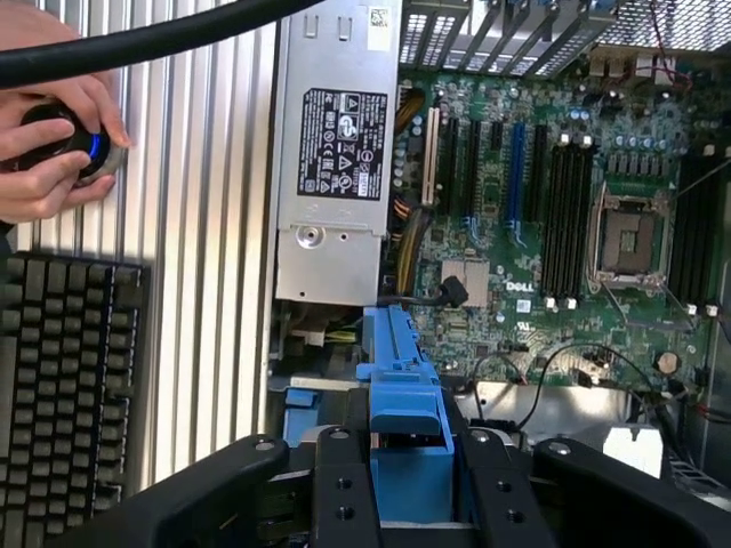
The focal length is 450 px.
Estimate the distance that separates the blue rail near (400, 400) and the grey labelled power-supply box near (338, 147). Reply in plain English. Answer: The straight-line distance between the blue rail near (400, 400) and the grey labelled power-supply box near (338, 147) is 19.2cm.
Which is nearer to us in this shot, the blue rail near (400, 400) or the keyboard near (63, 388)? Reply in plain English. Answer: Of the keyboard near (63, 388) and the blue rail near (400, 400), the one nearer the lens is the blue rail.
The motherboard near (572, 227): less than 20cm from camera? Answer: no
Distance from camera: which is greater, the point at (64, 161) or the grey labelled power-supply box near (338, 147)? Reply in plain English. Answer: Of the pair the point at (64, 161) and the grey labelled power-supply box near (338, 147), the one farther out is the point at (64, 161).
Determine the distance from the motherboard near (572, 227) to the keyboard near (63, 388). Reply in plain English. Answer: The keyboard near (63, 388) lies at a distance from the motherboard near (572, 227) of about 50.1cm.
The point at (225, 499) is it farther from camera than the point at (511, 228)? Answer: no
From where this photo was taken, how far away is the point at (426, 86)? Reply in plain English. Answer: The point at (426, 86) is at a depth of 41.6cm.
